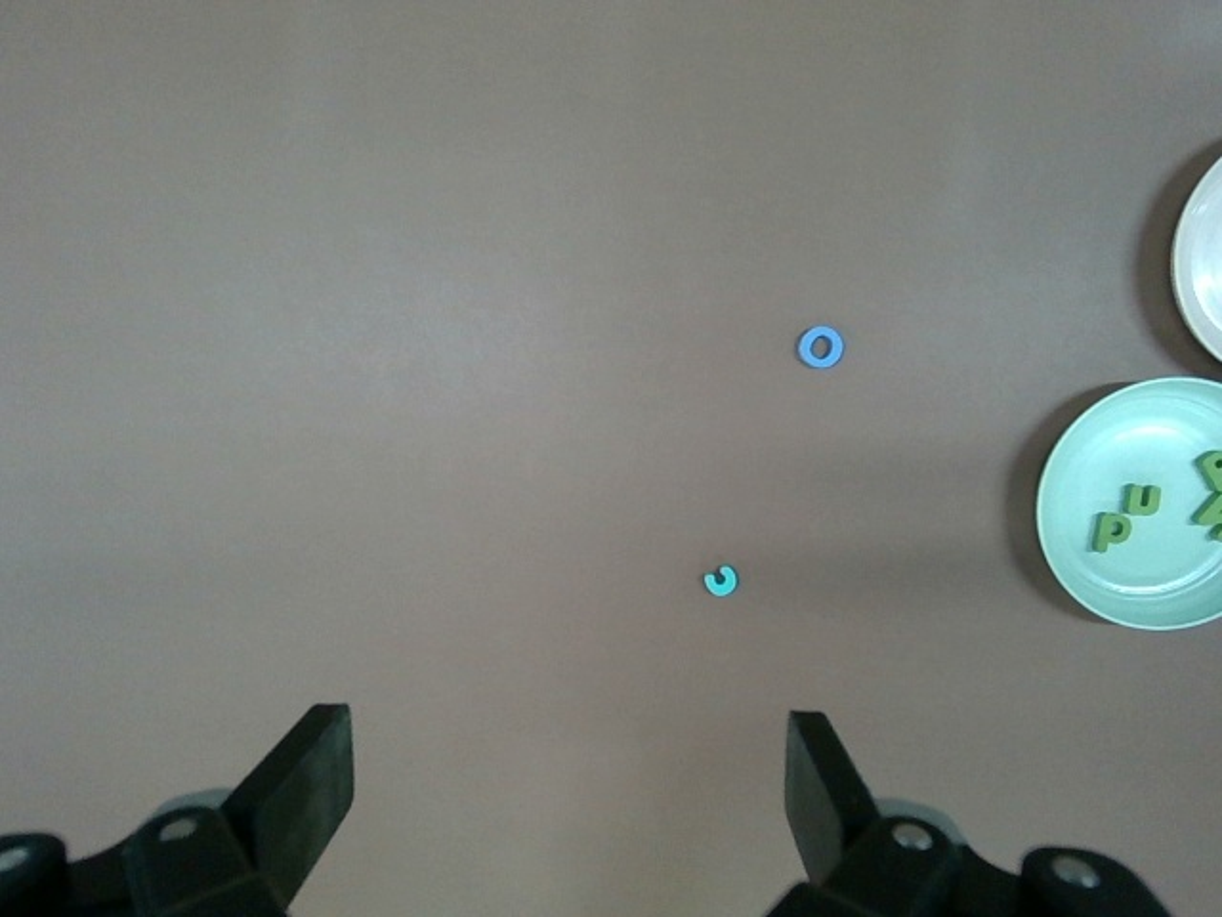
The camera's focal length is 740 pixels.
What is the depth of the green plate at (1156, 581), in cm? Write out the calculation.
Real size: about 19.0 cm
Edges: (1129, 386), (1129, 625)
Size in pixels = 625 - 386 = 239 px
Depth = focal length * real size / size in pixels = 740 * 19.0 / 239 = 58.8 cm
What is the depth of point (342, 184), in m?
0.59
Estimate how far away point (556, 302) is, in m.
0.60
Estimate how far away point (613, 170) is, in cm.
58.4
